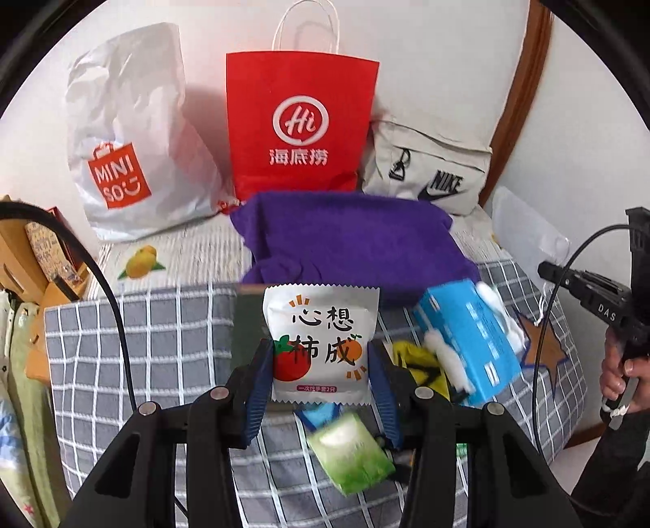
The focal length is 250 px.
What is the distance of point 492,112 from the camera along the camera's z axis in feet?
1.53

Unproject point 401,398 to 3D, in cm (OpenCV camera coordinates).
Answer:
(2.6, 3.8, 7.3)

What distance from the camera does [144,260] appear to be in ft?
1.04

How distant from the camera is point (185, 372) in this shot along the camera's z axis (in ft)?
0.76

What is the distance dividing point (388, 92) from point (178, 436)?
0.62 meters

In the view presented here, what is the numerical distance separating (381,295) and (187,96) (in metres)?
0.50

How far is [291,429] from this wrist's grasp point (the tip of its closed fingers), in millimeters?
147

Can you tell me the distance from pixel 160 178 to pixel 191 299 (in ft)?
0.56

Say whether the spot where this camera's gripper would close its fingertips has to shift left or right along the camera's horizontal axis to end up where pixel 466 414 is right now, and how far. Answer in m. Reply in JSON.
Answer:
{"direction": "right", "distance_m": 0.049}

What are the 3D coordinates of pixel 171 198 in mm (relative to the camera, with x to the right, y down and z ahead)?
(-217, -123, 302)

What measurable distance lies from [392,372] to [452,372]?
0.629 feet

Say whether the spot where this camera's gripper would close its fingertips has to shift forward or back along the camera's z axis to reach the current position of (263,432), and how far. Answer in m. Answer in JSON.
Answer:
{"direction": "forward", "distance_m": 0.081}

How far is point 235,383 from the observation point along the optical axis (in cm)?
8.0

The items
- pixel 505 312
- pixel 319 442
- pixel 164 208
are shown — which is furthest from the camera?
pixel 164 208

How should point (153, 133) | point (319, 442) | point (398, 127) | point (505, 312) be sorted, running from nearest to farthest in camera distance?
point (319, 442)
point (153, 133)
point (505, 312)
point (398, 127)

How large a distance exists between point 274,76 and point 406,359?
1.346ft

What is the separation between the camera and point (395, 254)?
384mm

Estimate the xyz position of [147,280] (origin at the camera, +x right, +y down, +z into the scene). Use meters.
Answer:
(-0.251, -0.003, 0.298)

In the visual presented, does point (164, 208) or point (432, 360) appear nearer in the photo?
point (432, 360)

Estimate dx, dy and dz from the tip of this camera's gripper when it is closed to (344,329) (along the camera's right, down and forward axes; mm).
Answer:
(12, -11, -8)

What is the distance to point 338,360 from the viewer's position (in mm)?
115

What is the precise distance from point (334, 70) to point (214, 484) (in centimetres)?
41.9

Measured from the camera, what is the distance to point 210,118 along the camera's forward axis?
0.38m

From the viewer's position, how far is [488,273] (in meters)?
0.39

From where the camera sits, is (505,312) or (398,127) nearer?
(505,312)

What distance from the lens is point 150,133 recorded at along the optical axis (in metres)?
0.21

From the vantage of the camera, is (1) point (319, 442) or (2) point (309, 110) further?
(2) point (309, 110)
